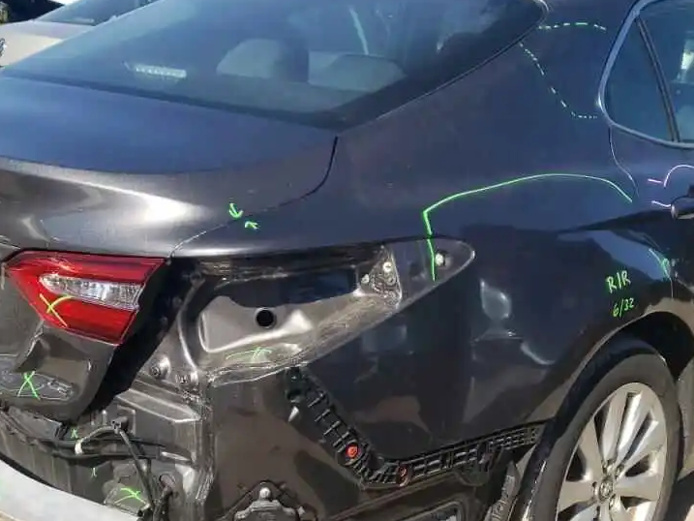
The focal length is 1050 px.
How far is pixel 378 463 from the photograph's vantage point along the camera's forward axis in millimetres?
2038

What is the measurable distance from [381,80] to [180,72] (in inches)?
22.9

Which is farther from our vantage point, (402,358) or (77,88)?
(77,88)

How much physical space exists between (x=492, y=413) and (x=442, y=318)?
10.5 inches

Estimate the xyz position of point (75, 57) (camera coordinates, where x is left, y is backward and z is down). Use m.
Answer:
(0.76, -3.01, -0.57)

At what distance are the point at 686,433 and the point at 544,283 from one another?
0.99 meters

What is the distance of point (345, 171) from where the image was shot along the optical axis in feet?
6.84

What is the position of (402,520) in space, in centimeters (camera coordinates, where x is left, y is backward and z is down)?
(-11, -214, 53)

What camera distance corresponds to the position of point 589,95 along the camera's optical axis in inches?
103

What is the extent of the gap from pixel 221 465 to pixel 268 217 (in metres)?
0.46

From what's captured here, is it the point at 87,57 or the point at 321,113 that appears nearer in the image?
the point at 321,113

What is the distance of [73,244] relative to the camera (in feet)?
6.54

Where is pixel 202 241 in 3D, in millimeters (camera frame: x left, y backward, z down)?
(259, -1916, -34)

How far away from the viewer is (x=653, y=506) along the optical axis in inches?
114

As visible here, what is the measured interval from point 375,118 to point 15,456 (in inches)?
42.1

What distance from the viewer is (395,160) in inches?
84.9

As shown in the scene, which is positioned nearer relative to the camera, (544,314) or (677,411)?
(544,314)

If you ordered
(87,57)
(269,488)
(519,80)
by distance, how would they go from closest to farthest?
(269,488)
(519,80)
(87,57)

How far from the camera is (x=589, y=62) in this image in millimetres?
2663

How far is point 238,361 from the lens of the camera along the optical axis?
1945 mm

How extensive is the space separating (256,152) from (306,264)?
27 centimetres

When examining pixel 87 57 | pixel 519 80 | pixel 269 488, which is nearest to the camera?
pixel 269 488

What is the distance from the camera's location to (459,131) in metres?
2.30
